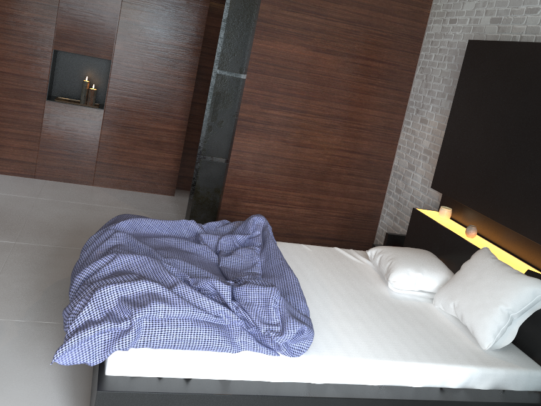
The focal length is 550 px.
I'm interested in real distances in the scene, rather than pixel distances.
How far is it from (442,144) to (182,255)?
2163 millimetres

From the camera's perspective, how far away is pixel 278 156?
15.6 feet

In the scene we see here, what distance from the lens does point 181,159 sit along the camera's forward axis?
5.80 m

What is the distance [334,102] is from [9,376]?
3227mm

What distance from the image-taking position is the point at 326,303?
301cm

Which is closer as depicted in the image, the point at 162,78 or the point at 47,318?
the point at 47,318

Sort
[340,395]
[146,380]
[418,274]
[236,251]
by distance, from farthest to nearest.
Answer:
1. [418,274]
2. [236,251]
3. [340,395]
4. [146,380]

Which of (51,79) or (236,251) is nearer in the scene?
(236,251)

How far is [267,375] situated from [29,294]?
1713 mm

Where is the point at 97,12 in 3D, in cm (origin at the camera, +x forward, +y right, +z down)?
(516, -167, -183)

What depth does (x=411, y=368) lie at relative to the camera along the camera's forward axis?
257cm

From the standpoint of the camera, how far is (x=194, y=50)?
5.50 m

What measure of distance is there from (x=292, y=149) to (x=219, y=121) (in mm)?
682

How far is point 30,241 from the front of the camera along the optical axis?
159 inches

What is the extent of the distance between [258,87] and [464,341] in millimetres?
2562

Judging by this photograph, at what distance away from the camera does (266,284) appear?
2556 mm

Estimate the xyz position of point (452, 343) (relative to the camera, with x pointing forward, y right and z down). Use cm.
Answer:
(286, 91, 70)

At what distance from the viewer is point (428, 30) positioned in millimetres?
4728

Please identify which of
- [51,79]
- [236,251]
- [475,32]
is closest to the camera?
[236,251]

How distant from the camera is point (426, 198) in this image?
451cm

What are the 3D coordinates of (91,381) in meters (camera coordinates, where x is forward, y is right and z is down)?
(2.69, -0.84, 0.83)

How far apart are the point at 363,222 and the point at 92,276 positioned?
315cm

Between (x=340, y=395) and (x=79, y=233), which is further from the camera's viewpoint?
(x=79, y=233)
